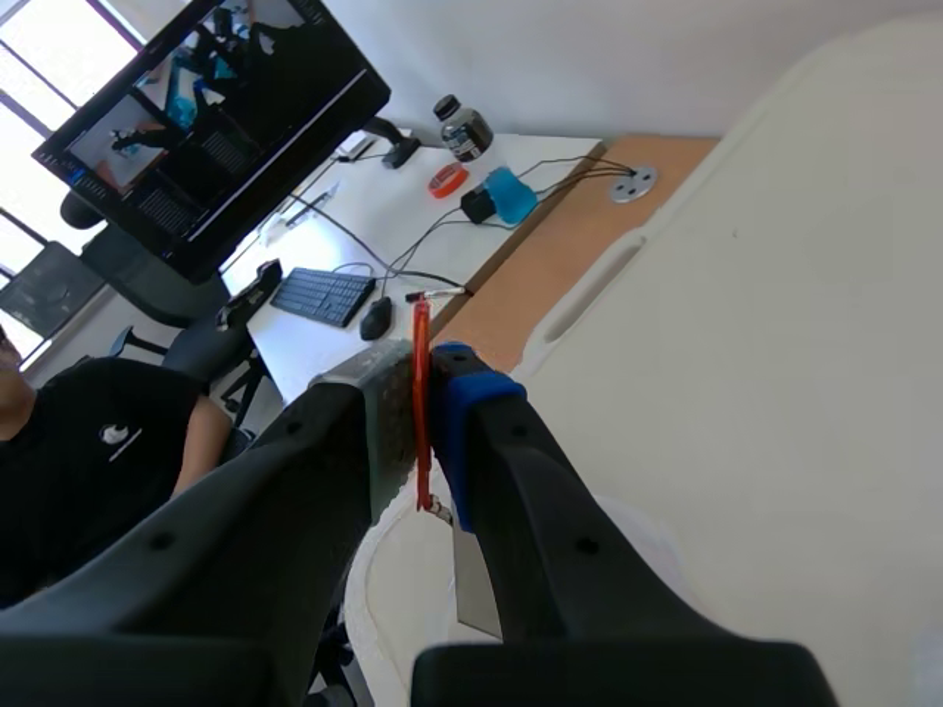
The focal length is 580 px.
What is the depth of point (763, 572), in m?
0.246
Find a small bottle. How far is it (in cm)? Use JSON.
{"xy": [466, 131], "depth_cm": 85.4}
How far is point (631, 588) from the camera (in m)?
0.061
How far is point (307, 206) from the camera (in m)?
1.689
